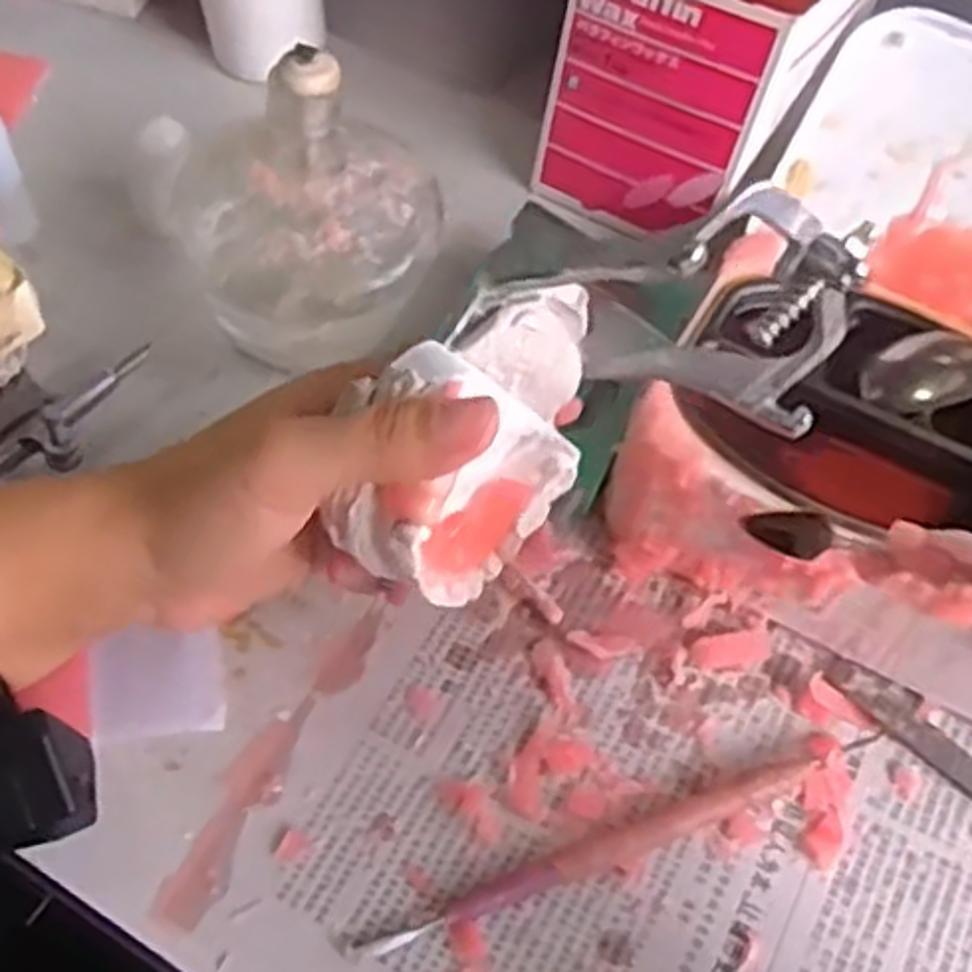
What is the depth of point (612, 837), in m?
0.32
